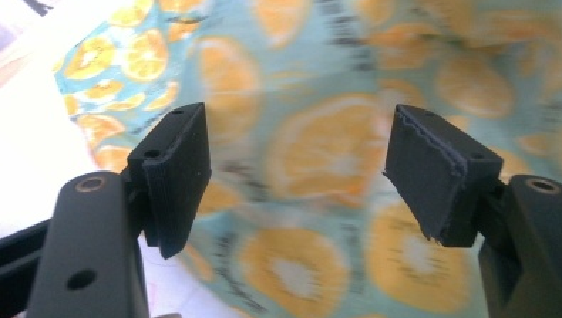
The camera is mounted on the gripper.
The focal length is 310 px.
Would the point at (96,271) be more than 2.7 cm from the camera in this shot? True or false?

true

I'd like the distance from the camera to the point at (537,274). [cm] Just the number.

5.5

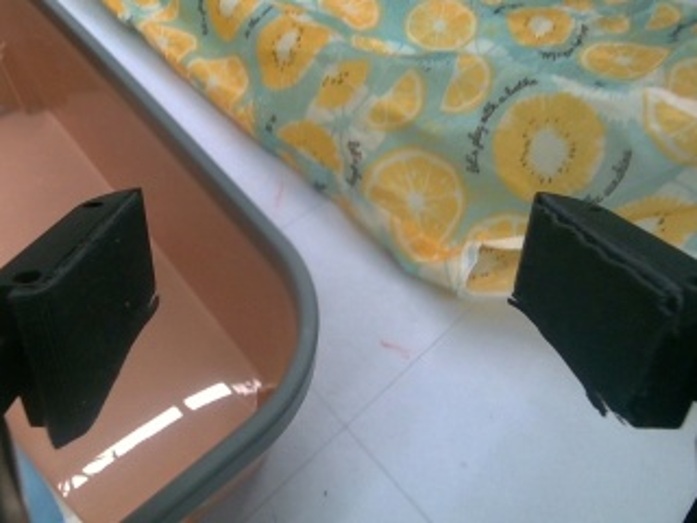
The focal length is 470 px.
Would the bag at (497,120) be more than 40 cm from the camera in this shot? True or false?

false

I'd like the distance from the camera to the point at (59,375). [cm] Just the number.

7.0

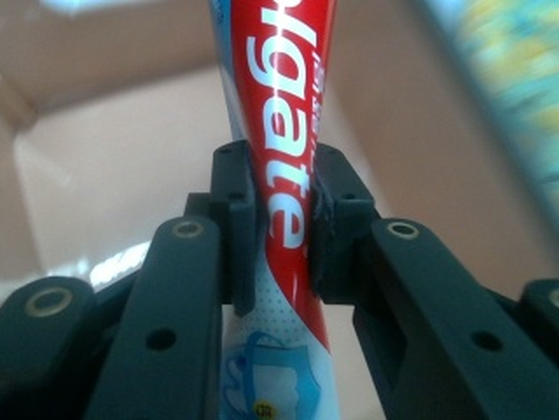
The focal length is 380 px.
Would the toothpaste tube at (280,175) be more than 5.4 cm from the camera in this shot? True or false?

true

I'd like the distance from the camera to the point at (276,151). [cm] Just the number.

8.8

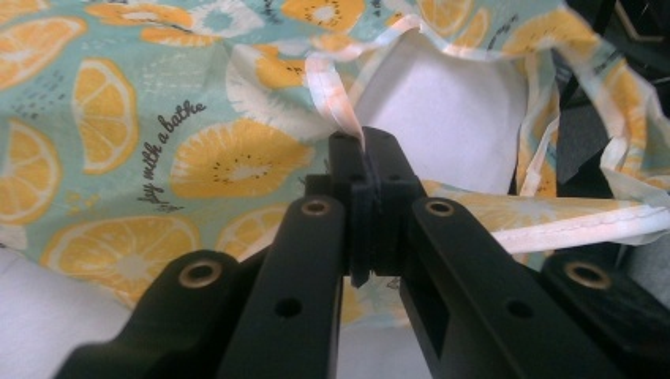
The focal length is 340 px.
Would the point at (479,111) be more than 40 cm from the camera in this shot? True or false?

false

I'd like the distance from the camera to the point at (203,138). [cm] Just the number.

14.6

